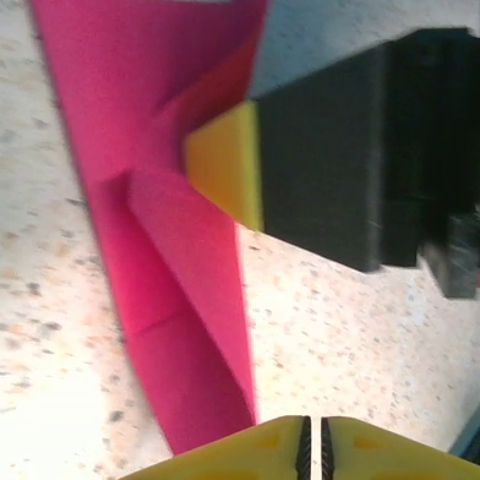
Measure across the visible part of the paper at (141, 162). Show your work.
True span ~ 11.4 cm
Edge pixels: (135, 370), (147, 0)
Apparent span = sqrt((147 - 135)**2 + (370 - 0)**2) = 370 px
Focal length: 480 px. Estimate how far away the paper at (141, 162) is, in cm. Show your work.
Distance = focal length * true span / apparent span = 480 * 11.4 / 370 = 14.8 cm
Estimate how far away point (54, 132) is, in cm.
12.6
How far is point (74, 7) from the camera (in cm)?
12.6
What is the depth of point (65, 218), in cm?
13.1
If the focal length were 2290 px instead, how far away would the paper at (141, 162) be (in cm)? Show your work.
Distance = focal length * true span / apparent span = 2290 * 11.4 / 370 = 70.6 cm
